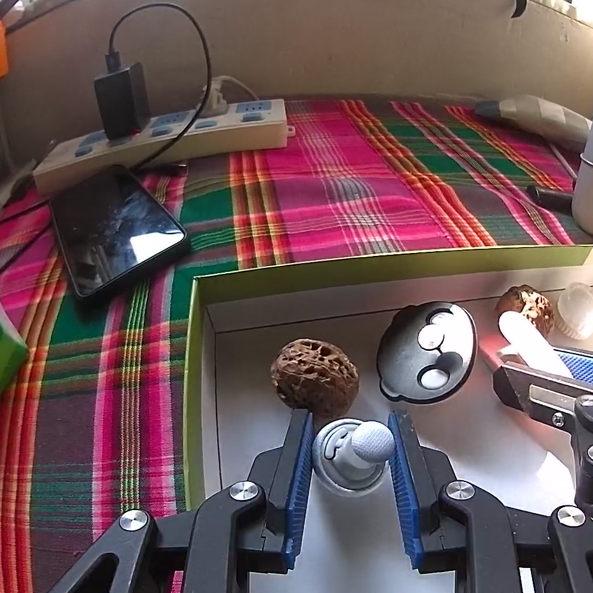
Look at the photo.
farther item, the plaid tabletop at (x=351, y=172) vs the phone at (x=118, y=232): the plaid tabletop
the dark walnut at (x=315, y=378) camera range: 12 centimeters
the dark walnut at (x=315, y=378) - width: 3 centimeters
spatial distance the plaid tabletop at (x=351, y=172) to the phone at (x=118, y=232): 17 centimeters
